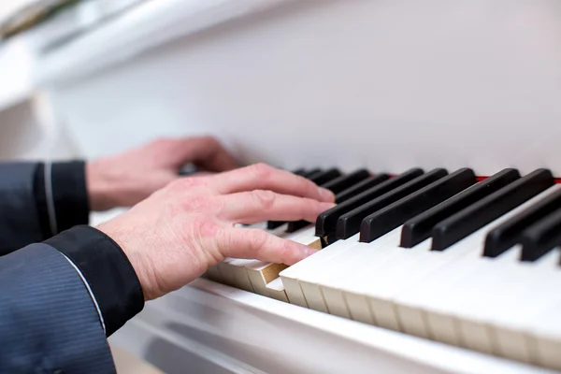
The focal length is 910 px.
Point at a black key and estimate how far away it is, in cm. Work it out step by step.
Location: (489, 208)
Opposite edges: (432, 242), (551, 173)
Size in pixels = √((551 - 432)² + (242 - 173)²) = 138 px
Real size ≈ 8.4 cm
Distance from the camera = focal length · real size / size in pixels = 910 · 8.4 / 138 = 55.4 cm
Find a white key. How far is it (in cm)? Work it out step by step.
Location: (338, 272)
Opposite edges: (306, 297), (394, 234)
Size in pixels = √((394 - 306)² + (297 - 234)²) = 108 px
Real size ≈ 6.4 cm
Distance from the camera = focal length · real size / size in pixels = 910 · 6.4 / 108 = 53.9 cm
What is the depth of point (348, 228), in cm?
60.6
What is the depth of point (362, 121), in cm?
70.3
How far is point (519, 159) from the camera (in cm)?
60.6
